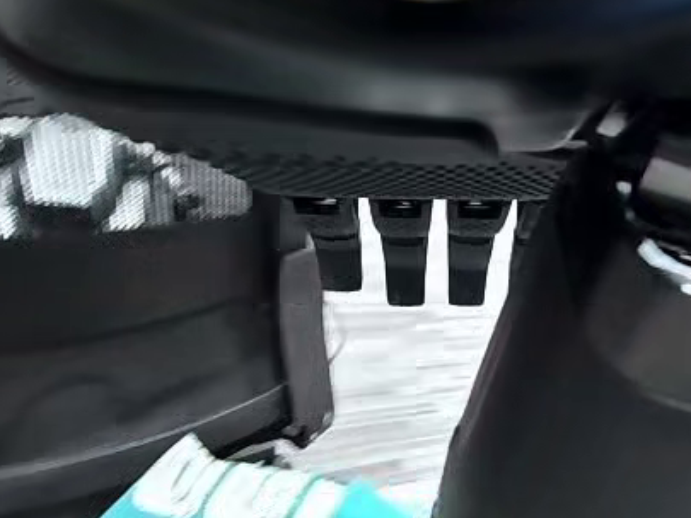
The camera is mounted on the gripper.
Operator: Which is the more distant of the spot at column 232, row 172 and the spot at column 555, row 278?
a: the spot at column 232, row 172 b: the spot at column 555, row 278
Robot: a
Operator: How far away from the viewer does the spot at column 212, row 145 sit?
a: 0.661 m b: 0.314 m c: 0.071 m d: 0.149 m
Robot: c
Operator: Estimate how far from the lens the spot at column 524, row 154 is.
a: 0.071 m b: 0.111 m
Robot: a
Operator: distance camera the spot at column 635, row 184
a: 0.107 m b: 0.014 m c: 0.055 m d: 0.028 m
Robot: c
